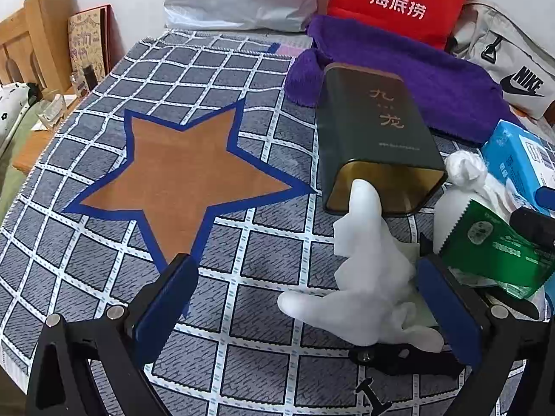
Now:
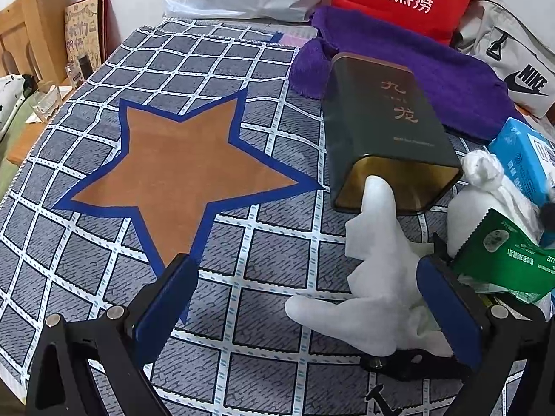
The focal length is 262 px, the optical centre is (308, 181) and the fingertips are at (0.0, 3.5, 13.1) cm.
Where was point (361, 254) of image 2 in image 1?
[347, 252]
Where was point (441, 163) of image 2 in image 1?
[426, 166]
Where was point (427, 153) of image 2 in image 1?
[412, 157]
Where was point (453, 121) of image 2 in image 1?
[449, 126]
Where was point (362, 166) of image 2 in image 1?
[349, 171]
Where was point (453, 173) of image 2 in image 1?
[439, 176]
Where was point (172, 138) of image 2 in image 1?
[175, 147]
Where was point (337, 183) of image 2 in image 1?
[328, 187]
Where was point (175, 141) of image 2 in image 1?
[177, 150]
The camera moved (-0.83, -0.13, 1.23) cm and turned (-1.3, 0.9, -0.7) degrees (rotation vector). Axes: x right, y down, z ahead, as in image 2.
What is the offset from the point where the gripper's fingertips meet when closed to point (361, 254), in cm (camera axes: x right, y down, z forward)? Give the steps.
Match in image 1: (347, 252)
Lens distortion: small
With the camera's turn undone = (347, 252) rotated by (1.3, -0.9, 0.7) degrees = (342, 246)
Disparity in x = 342 − 361 = -19 px
Pixels from centre = 342 − 308 = 34 px
Depth = (focal length × move right − pixels from centre × move ahead) ÷ disparity = (262 × (-0.83) − 34 × 1.23) ÷ (-19) = (-217.46 − 41.82) ÷ (-19) = -259.28 ÷ (-19) = 13.6 cm
Right of the camera ≈ 2.9 cm
Down from the camera ≈ 3.9 cm
From the fingertips = (right, down, depth) − fingertips = (2.9, 3.9, 13.6) − (0.0, 3.5, 13.1) = (2.9, 0.4, 0.5) cm
Between the fingers? maybe
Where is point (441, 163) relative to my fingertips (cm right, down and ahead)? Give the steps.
Match in image 1: (426, 166)
Lens distortion: too large to triangulate
Depth by eye ≈ 14.4 cm
Right of the camera ≈ 8.1 cm
Down from the camera ≈ -1.1 cm
From the fingertips = (right, down, depth) − fingertips = (8.1, -1.1, 14.4) − (0.0, 3.5, 13.1) = (8.1, -4.6, 1.3) cm
Between the fingers? no
